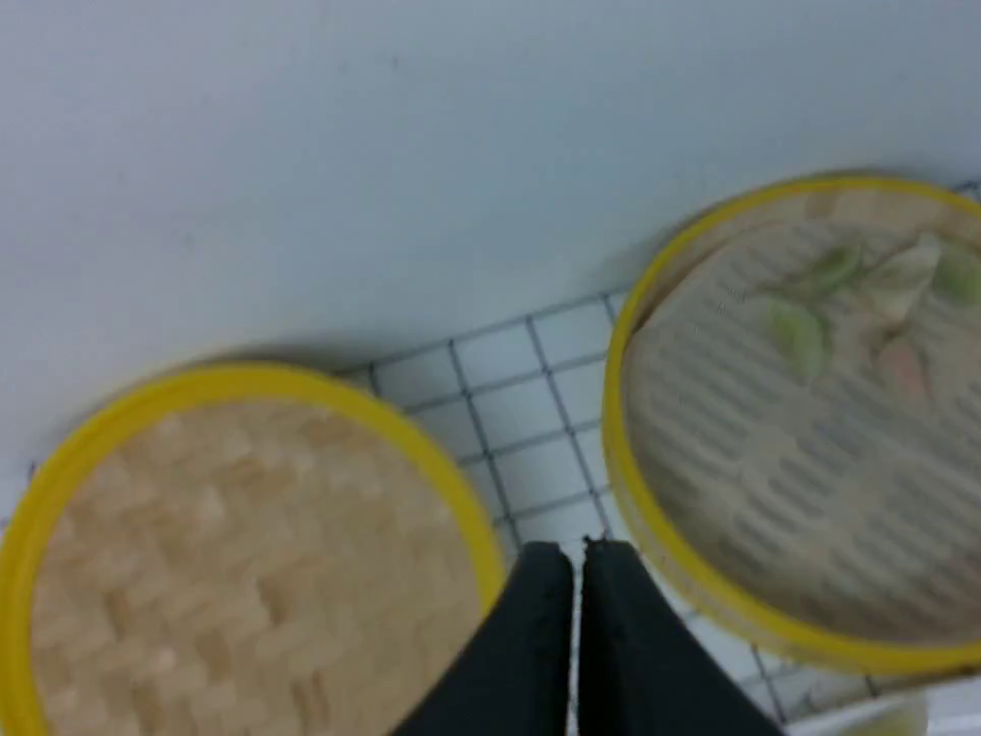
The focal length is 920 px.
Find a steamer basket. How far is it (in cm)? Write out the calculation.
Pixel: (897, 208)
Opposite edges: (882, 178), (882, 673)
Span in the image = 673 − 178 = 495 px
Real span ≈ 24.1 cm
Depth = focal length × real span ÷ span in the image = 920 × 24.1 ÷ 495 = 44.8 cm
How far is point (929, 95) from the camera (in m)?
0.43
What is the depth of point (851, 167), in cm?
47.4
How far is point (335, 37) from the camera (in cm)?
27.6
